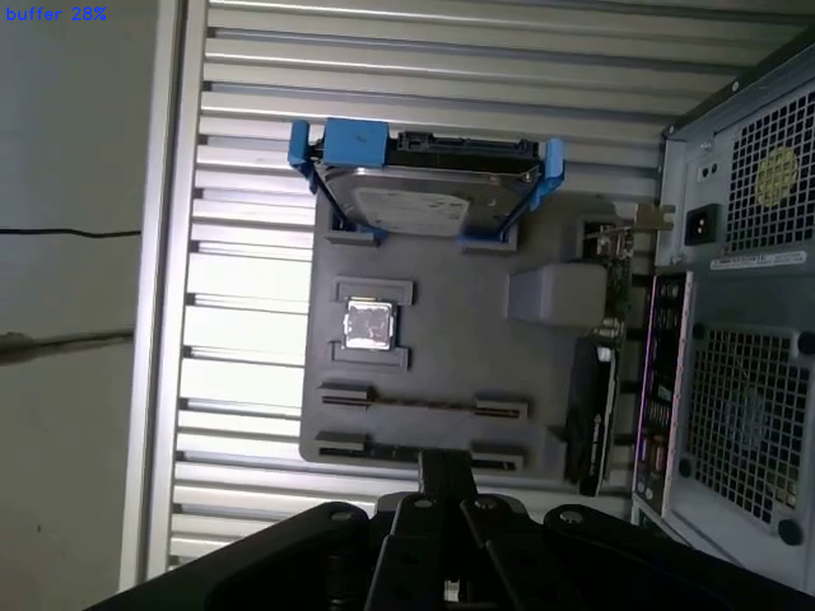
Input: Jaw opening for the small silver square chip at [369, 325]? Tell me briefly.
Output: Maybe 3.5 cm.
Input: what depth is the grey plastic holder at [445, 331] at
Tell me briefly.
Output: Roughly 35.9 cm from the viewpoint.
